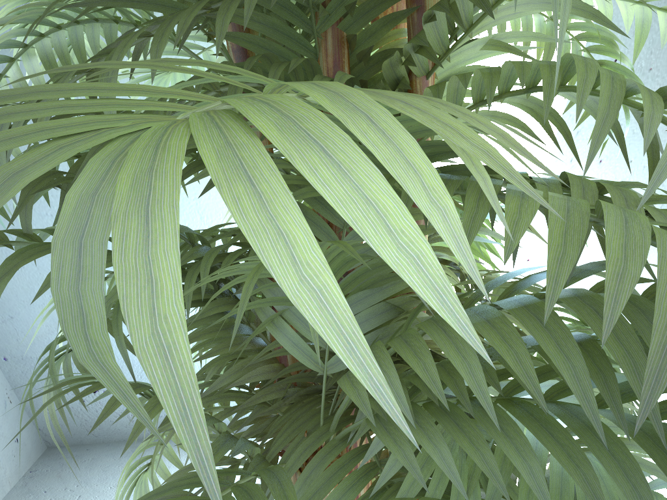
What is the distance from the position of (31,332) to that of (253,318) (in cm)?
167

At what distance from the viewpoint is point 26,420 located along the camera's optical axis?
221 centimetres

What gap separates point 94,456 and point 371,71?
2.24 metres

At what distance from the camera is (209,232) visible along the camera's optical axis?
0.54m

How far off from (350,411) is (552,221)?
296 millimetres

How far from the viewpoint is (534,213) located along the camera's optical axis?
26 centimetres

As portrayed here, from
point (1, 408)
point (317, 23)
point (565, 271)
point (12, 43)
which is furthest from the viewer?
point (1, 408)

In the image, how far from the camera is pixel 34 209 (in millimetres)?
1594

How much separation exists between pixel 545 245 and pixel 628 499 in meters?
1.76

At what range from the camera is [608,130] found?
0.33 metres

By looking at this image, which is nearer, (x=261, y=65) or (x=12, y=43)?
(x=261, y=65)

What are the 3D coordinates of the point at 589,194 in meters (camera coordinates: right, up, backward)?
(0.14, 0.03, -0.33)

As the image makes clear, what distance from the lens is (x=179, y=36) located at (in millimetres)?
359

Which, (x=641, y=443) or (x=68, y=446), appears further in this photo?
(x=68, y=446)

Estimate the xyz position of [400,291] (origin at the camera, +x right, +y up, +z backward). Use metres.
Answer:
(0.06, -0.04, -0.49)

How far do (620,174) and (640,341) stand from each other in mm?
1674

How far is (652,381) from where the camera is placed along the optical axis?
0.65 feet

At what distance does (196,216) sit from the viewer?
1674mm

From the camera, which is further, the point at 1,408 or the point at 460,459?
the point at 1,408

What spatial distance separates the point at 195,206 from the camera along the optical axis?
1649 mm

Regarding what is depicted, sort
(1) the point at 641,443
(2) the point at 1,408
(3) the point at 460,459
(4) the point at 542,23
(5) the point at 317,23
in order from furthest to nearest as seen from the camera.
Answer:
1. (2) the point at 1,408
2. (4) the point at 542,23
3. (5) the point at 317,23
4. (3) the point at 460,459
5. (1) the point at 641,443

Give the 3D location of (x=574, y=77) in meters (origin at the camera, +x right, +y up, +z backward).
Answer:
(0.30, 0.22, -0.72)

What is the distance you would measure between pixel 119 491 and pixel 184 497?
46 cm
